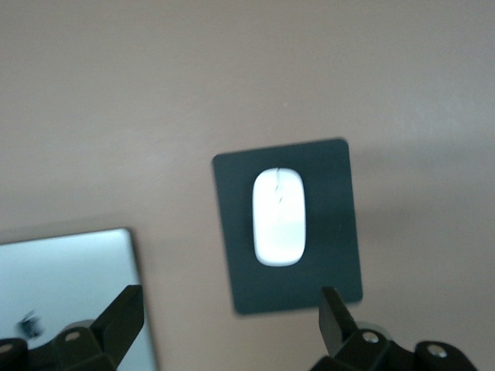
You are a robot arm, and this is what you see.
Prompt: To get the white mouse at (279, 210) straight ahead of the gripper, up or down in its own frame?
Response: up

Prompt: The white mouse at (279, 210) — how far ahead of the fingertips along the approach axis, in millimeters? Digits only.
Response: 173

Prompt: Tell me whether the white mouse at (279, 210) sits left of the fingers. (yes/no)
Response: no

